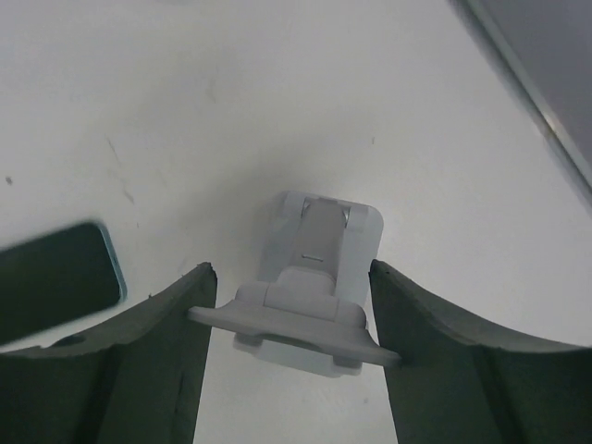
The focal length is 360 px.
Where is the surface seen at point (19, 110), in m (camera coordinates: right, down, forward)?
(-0.219, -0.092, 0.282)

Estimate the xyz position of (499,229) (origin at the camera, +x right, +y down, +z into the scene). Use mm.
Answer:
(153, 2, 272)

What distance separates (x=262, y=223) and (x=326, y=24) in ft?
0.533

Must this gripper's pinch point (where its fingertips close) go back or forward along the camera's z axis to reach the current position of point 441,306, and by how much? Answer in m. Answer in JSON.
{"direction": "back", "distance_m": 0.054}

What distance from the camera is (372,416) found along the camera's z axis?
0.272 meters

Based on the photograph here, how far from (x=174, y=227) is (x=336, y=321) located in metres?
0.194

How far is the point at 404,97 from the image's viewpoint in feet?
0.906

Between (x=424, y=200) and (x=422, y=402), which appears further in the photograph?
(x=424, y=200)

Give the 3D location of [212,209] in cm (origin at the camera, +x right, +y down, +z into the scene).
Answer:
(-6.5, -1.3, 27.7)

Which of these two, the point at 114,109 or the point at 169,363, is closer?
the point at 169,363

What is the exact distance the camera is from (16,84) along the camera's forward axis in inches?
11.12

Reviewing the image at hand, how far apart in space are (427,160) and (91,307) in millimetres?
281

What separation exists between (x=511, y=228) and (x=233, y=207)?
0.695ft

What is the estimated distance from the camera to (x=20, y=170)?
0.922 feet

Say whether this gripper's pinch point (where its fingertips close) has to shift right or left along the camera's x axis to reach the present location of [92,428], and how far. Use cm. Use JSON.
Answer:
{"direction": "left", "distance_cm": 3.4}

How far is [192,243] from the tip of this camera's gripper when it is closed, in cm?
15.0

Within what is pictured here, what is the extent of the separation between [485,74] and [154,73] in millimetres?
256

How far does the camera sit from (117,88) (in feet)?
0.920

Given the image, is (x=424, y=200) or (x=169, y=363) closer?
(x=169, y=363)

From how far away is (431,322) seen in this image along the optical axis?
0.084m

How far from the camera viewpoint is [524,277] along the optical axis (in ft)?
0.890

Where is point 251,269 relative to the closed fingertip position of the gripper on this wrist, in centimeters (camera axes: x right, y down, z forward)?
(-3.4, 1.5, 12.6)

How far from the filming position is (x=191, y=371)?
0.361 ft

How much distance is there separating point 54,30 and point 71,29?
14 millimetres

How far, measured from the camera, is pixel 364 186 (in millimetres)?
275
